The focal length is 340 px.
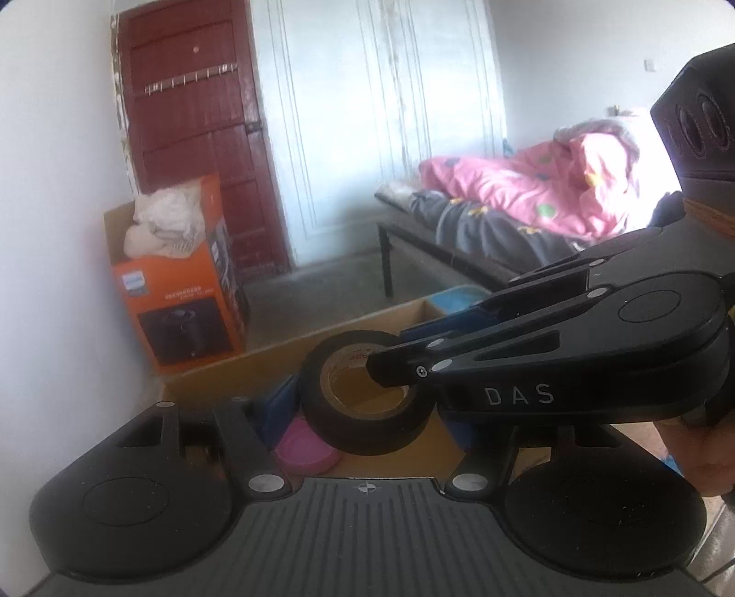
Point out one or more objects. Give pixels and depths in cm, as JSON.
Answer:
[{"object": "pink quilt", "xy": [542, 184], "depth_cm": 82.1}]

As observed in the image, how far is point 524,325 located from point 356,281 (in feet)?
5.79

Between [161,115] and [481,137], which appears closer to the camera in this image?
[161,115]

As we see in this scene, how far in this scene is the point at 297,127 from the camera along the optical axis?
1.75 metres

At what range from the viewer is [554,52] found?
5.445ft

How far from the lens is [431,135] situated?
203.1cm

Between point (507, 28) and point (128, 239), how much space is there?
280.4 cm

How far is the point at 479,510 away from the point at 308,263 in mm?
2116

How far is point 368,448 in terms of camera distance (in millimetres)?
128

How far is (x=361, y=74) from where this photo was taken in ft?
5.69

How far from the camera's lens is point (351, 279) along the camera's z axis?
1.86 m

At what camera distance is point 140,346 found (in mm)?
1272

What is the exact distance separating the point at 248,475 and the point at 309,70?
82.83 inches

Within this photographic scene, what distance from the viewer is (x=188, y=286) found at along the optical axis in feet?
3.75

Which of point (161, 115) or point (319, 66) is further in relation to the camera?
point (319, 66)

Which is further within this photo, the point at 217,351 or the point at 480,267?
the point at 217,351

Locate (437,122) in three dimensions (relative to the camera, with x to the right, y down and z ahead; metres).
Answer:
(0.445, -1.176, 2.006)

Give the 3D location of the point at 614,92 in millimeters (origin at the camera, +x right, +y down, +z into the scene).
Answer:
(1542, -1320, 1440)
